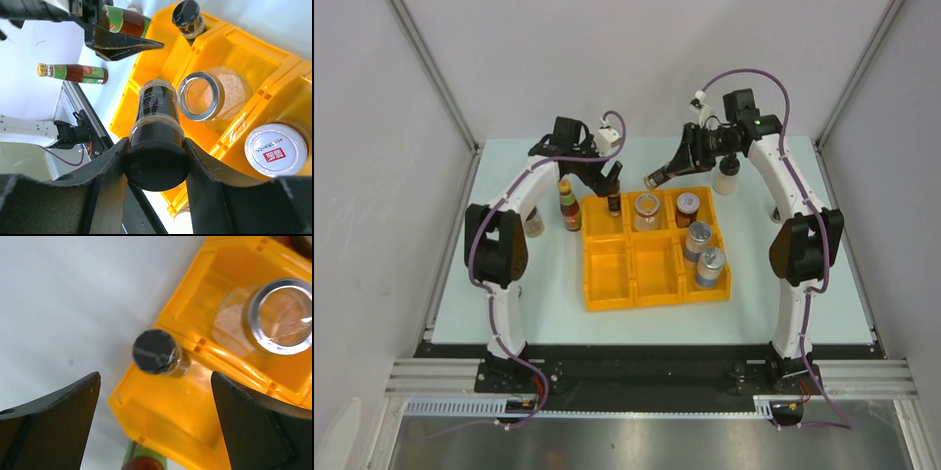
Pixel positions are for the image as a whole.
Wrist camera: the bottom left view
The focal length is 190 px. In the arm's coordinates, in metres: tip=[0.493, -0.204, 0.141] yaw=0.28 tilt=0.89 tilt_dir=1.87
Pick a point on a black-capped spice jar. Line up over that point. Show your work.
Black-capped spice jar: pixel (155, 351)
Going straight down, the gripper lands at: (156, 375)
Error right in the picture ≈ 0.000 m
Error up in the picture ≈ 0.021 m
Picture right, in the arm's axes = (cos(yaw), sin(yaw)) = (cos(0.28), sin(0.28)) = (0.961, 0.276)
Picture up, in the arm's axes = (-sin(yaw), cos(yaw)) = (-0.276, 0.961)
Move = error right × picture right + error up × picture up = 0.000 × (0.961, 0.276) + 0.021 × (-0.276, 0.961) = (-0.006, 0.020) m
Goal = tip + move = (0.493, -0.204) + (-0.006, 0.020) = (0.487, -0.184) m
Length of the move = √((-0.006)² + 0.020²) = 0.021 m
Lined up already (within 0.02 m)? 0.021 ≥ 0.02, so no
